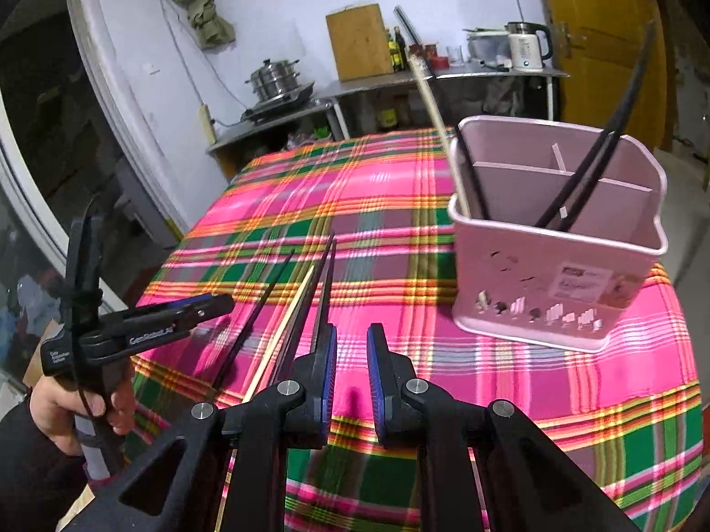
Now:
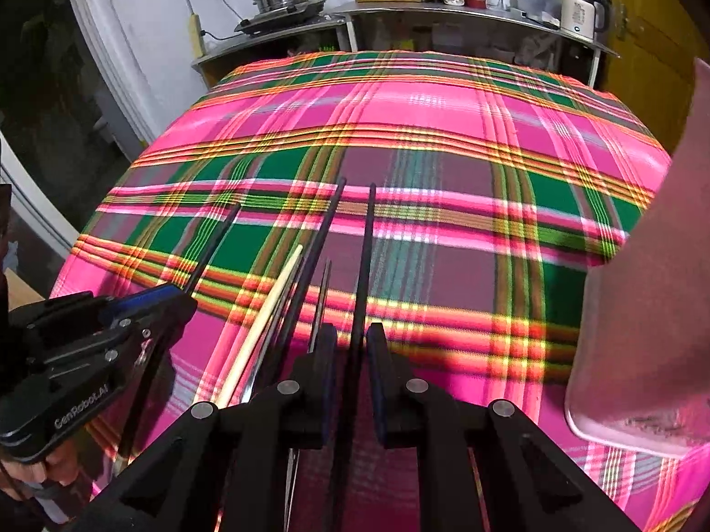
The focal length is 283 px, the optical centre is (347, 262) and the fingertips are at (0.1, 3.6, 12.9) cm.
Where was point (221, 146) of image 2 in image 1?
[257, 221]
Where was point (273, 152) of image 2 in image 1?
[292, 222]
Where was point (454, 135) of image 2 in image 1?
[394, 197]
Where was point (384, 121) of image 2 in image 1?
[354, 196]
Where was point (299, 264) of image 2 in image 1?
[312, 275]
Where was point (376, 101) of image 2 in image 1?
[350, 184]
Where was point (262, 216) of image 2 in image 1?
[291, 256]
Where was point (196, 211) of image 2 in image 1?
[250, 259]
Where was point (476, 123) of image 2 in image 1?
[409, 186]
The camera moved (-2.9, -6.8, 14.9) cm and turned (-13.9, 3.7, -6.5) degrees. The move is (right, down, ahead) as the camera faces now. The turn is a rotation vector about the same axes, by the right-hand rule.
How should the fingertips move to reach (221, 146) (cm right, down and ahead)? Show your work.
Match in image 1: (257, 221)
Lens distortion: too large to triangulate
Depth by eye ≈ 25.5 cm
Right of the camera ≈ -13.2 cm
Down from the camera ≈ -12.1 cm
Offset = (right, down, depth) - fingertips = (-13.2, -12.1, 25.5) - (0.1, 3.6, 12.9) = (-13.3, -15.7, 12.6) cm
Between the fingers? no
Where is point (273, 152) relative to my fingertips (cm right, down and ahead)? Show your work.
Match in image 1: (292, 222)
Lens distortion: too large to triangulate
Depth by eye ≈ 21.8 cm
Right of the camera ≈ -6.2 cm
Down from the camera ≈ -9.2 cm
Offset = (right, down, depth) - fingertips = (-6.2, -9.2, 21.8) - (0.1, 3.6, 12.9) = (-6.3, -12.8, 8.9) cm
Between the fingers? no
